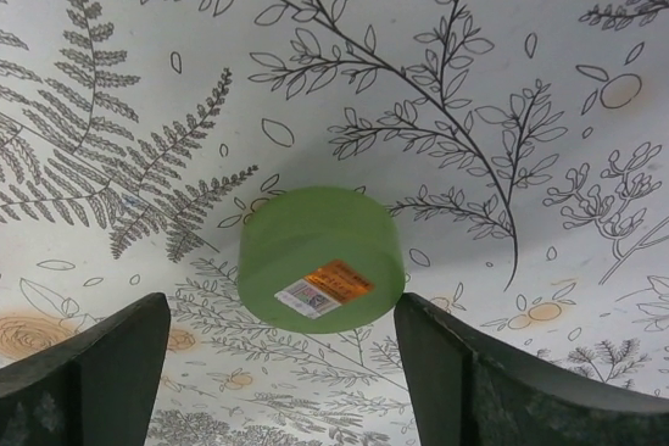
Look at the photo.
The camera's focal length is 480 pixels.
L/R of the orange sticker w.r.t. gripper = right
